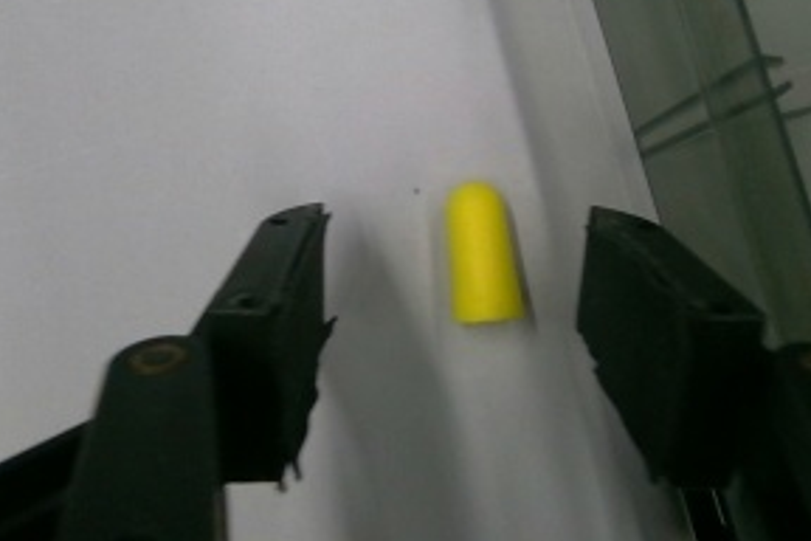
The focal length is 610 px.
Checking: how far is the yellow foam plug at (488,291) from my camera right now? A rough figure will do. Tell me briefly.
That's 10 cm.
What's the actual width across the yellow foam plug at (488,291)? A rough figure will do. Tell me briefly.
The yellow foam plug at (488,291): about 1 cm.
